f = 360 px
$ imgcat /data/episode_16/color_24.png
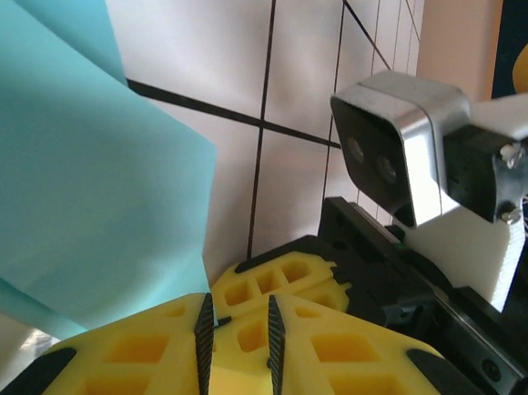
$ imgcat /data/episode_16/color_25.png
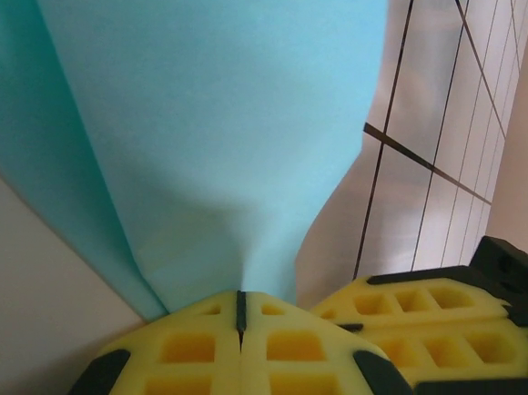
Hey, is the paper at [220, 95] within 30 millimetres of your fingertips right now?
Nope
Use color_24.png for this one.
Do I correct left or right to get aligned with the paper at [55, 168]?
Left
